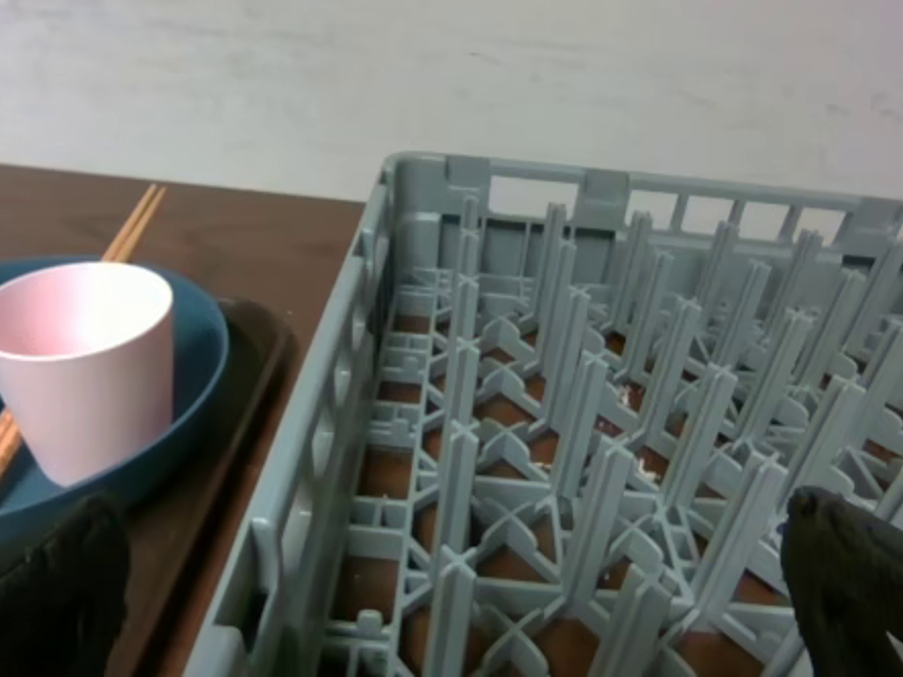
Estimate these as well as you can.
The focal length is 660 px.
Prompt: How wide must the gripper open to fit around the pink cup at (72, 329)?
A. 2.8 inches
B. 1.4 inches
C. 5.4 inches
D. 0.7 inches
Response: A.

